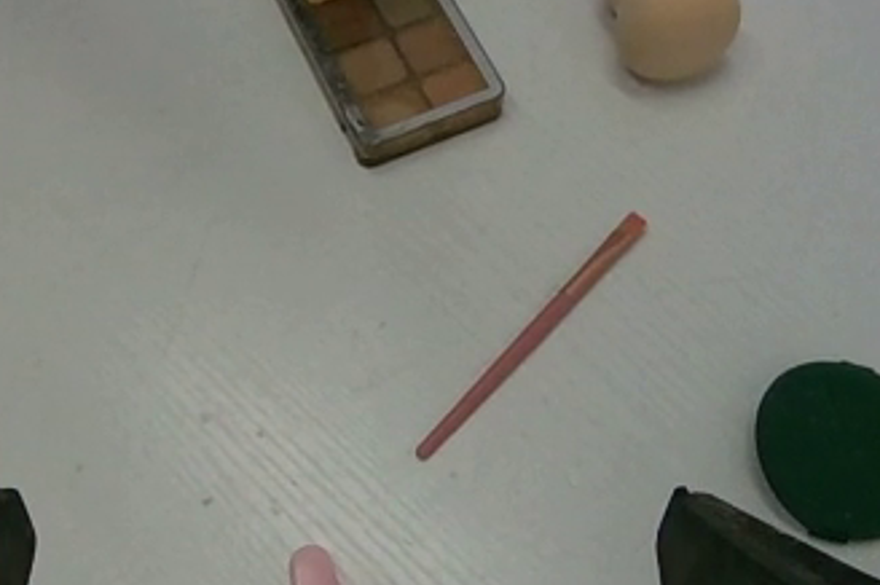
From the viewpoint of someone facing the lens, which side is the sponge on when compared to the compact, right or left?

right

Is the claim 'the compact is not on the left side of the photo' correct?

yes

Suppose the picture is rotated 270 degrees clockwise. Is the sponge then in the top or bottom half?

top

